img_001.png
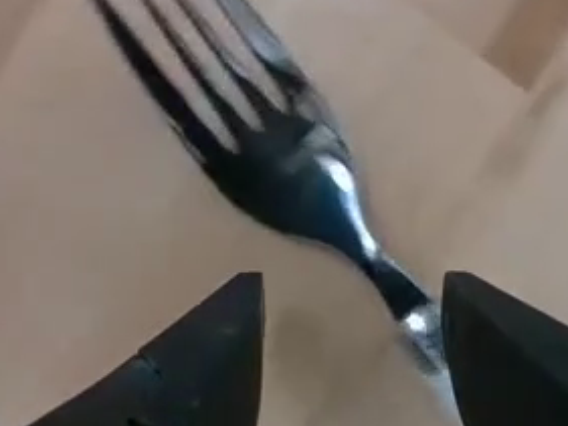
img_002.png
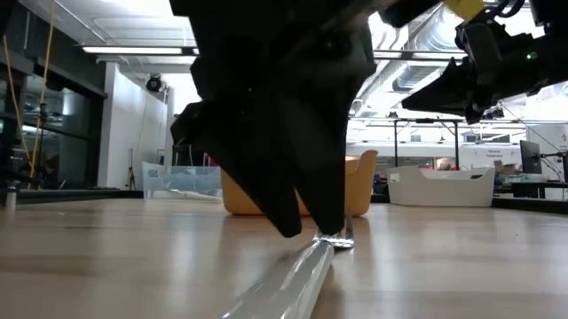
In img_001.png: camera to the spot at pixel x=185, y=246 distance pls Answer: Around 10.9 cm.
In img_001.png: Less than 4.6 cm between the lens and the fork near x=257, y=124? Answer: No.
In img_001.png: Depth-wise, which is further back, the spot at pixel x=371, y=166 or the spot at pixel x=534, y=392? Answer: The spot at pixel x=371, y=166.
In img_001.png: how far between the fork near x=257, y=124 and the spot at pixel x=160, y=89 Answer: Around 1.7 cm.
